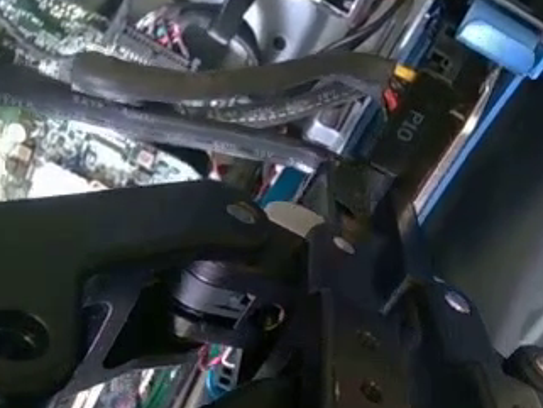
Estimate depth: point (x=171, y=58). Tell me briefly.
Looks like 28.6 cm.

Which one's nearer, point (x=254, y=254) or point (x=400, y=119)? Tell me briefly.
Point (x=254, y=254) is in front.

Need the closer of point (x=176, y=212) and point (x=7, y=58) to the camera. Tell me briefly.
Point (x=176, y=212) is in front.

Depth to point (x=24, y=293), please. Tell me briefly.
Approximately 7.6 cm.

